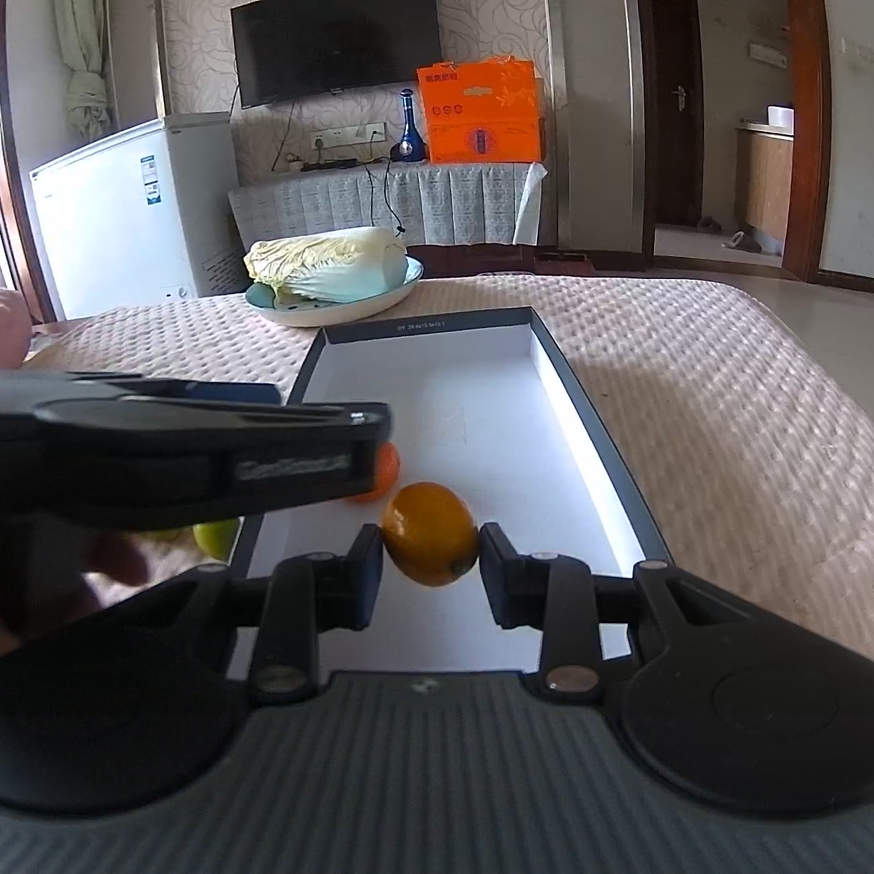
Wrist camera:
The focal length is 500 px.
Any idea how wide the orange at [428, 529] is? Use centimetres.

Approx. 2.6 centimetres

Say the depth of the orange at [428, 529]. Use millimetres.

Approx. 136 millimetres

